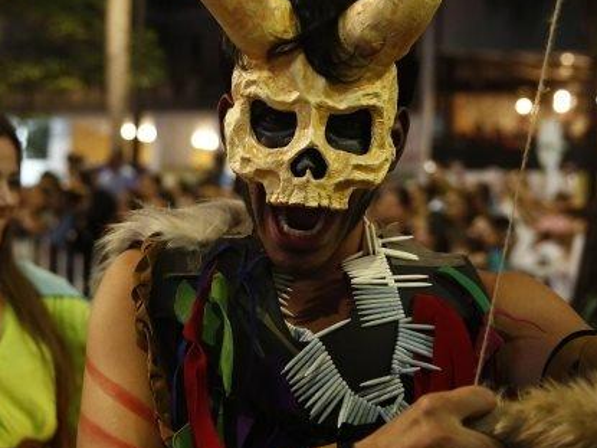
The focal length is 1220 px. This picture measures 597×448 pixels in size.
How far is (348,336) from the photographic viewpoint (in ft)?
7.05

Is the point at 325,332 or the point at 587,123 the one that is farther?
the point at 587,123

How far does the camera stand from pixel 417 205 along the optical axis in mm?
10957

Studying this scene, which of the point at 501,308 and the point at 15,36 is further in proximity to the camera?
the point at 15,36

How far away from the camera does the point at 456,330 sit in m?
2.17

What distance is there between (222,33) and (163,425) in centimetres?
76

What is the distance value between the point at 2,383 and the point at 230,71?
1.60 metres

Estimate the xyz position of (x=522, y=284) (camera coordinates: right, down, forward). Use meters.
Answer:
(0.43, 0.11, 2.30)

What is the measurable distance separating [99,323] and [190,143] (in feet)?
98.2

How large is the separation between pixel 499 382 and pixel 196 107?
2970 centimetres

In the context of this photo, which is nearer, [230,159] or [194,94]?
[230,159]

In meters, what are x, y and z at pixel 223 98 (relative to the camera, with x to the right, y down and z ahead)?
(-0.14, -0.24, 2.34)

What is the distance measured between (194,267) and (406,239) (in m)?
0.44

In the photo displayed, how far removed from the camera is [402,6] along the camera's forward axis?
206cm

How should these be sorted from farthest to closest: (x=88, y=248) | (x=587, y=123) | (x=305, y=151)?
(x=587, y=123) > (x=88, y=248) > (x=305, y=151)

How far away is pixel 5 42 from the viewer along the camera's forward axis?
20173 millimetres

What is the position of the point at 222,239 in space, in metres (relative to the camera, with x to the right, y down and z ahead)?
(-0.14, 0.03, 2.29)

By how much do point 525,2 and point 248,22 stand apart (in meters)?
18.2

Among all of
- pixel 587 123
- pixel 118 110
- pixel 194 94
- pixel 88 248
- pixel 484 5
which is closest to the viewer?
pixel 88 248

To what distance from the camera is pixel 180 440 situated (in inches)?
82.2

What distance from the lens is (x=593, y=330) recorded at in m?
2.22

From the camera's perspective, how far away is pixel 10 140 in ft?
12.7

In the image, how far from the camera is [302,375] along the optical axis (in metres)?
2.08
